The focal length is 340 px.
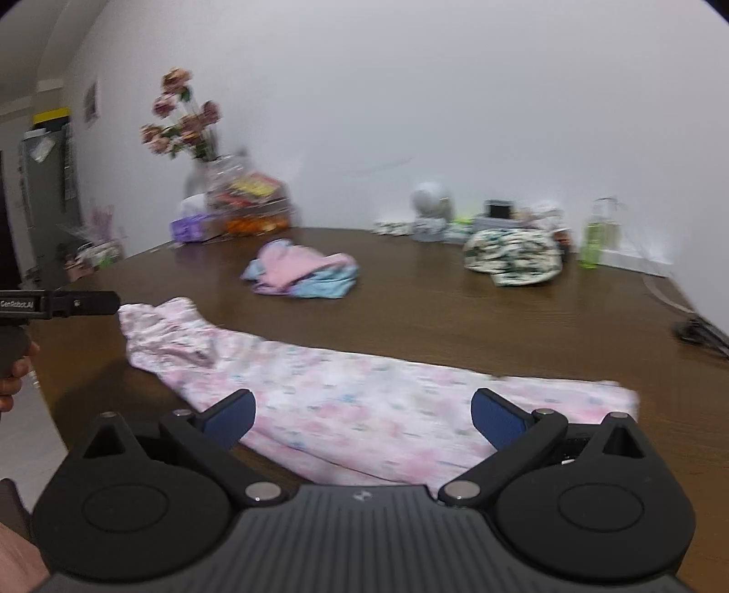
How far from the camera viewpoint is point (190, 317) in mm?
390

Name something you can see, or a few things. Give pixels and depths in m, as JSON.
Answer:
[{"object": "brown table", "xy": [456, 310], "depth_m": 0.420}, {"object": "pink floral garment", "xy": [328, 402], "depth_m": 0.270}]

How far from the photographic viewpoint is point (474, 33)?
0.541 metres

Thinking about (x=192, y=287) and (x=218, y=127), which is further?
(x=218, y=127)

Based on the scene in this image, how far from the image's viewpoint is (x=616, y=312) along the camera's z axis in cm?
38.0

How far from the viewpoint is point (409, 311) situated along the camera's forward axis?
0.424 m

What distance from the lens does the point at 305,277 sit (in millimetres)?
491

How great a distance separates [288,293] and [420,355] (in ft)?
0.780

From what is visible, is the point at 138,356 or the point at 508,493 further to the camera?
the point at 138,356

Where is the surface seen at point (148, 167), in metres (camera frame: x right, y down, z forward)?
(-1.118, -0.735, 1.383)

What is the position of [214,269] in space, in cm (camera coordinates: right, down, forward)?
(-31.0, -8.2, 65.0)

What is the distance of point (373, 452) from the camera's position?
217mm

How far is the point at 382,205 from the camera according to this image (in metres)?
0.841

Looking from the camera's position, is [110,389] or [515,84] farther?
[515,84]

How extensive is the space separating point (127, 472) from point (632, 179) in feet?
2.671

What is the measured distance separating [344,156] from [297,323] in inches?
23.62

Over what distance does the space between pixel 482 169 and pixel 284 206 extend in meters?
0.564

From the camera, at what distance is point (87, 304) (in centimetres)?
21.3
